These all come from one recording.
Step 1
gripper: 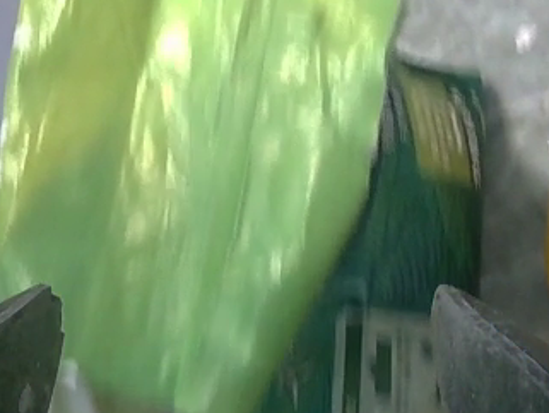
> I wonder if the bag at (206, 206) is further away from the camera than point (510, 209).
No.
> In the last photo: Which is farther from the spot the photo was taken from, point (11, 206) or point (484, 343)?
Point (11, 206).
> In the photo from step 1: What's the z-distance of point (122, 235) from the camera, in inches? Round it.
8 inches.
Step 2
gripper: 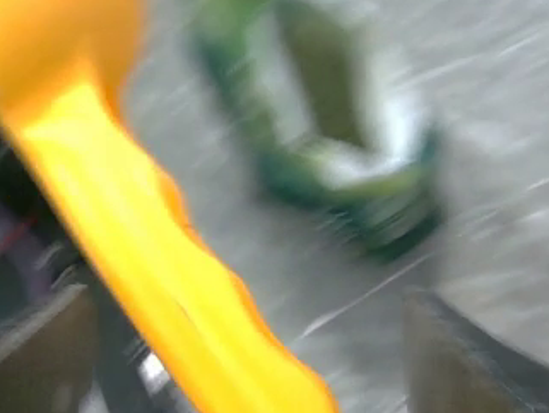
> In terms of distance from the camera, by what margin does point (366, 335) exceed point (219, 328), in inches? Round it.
14 inches.
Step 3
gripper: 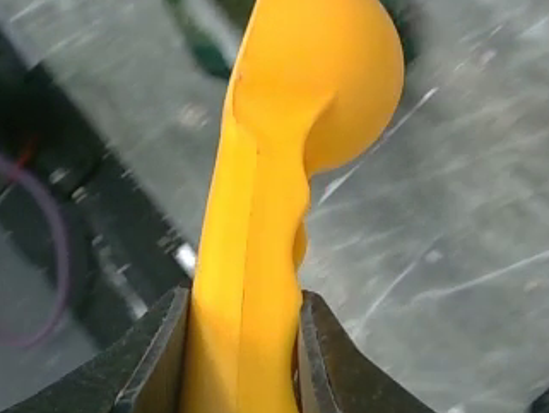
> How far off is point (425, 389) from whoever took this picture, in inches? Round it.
18 inches.
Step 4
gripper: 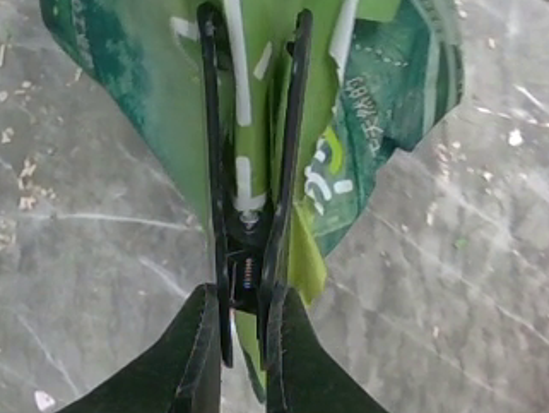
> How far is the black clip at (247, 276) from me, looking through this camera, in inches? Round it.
6 inches.
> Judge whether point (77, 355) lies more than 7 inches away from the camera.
Yes.
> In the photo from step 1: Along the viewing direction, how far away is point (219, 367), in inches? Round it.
7 inches.
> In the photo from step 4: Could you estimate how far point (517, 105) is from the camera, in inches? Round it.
12 inches.
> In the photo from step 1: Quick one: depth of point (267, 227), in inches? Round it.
7 inches.
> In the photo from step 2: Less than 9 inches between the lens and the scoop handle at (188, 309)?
Yes.
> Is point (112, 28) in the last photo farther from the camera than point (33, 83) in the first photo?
No.
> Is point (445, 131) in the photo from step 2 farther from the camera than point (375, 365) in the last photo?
Yes.
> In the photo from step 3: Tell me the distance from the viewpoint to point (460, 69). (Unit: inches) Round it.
19 inches.
